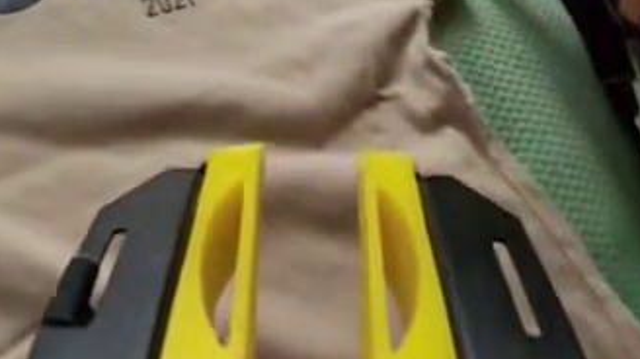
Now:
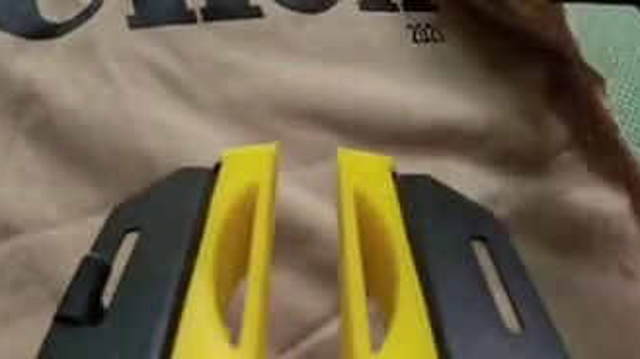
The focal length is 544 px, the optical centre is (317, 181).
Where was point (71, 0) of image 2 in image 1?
out of view
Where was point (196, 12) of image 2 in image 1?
out of view
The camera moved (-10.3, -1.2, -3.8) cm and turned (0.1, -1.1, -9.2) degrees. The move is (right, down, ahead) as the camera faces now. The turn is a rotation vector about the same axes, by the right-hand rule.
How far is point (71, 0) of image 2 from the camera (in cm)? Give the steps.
In image 1: out of view, so can't triangulate
Depth by eye ≈ 18.0 cm
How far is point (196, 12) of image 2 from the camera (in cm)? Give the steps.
In image 1: out of view, so can't triangulate
Depth by eye ≈ 20.6 cm
